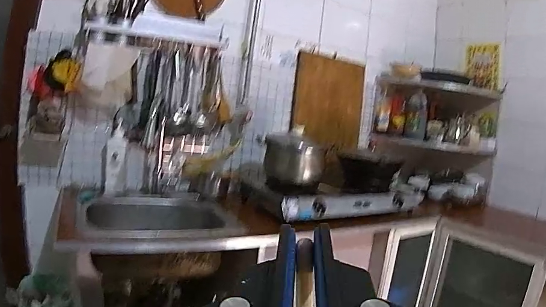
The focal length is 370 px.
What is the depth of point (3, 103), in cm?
107.7
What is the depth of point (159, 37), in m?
1.336
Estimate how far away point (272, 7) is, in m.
1.661
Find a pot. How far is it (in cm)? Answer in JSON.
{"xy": [291, 159], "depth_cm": 137.3}
